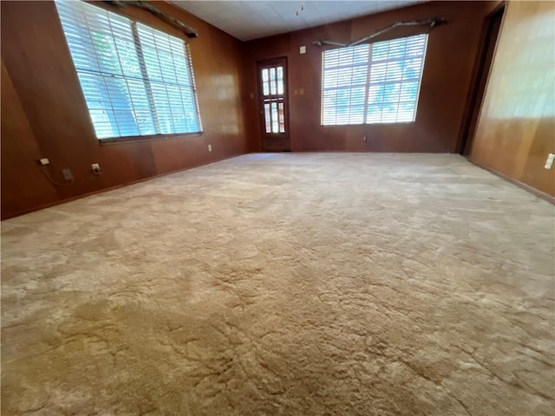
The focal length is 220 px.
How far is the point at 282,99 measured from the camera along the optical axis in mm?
5871

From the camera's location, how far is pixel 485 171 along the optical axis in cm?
329

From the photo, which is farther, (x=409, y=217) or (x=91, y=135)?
(x=91, y=135)

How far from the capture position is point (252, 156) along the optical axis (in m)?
5.76

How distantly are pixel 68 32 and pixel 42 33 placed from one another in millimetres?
301

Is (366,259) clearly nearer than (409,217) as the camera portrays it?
Yes

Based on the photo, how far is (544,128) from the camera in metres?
2.26

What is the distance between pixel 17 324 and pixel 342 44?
628 cm

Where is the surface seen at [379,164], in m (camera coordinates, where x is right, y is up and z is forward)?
(1.81, 0.78, 3.98)

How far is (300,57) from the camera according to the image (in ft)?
17.7

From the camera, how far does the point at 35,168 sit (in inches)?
96.9

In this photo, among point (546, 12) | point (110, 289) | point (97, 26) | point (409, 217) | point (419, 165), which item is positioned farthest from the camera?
point (419, 165)

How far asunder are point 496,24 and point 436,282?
215 inches

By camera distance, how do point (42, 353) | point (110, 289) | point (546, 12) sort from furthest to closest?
point (546, 12), point (110, 289), point (42, 353)

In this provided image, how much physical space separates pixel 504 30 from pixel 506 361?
4653mm

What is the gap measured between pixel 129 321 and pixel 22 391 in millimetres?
321

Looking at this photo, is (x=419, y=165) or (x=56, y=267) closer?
(x=56, y=267)

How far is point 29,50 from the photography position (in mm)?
2355

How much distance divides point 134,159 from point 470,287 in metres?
4.10

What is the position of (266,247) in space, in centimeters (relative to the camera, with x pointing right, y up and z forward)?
(-7, -26, 148)

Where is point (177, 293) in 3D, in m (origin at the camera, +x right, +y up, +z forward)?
(-0.50, -0.42, 1.11)

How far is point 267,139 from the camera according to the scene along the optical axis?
250 inches

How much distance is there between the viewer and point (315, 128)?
5.77 m
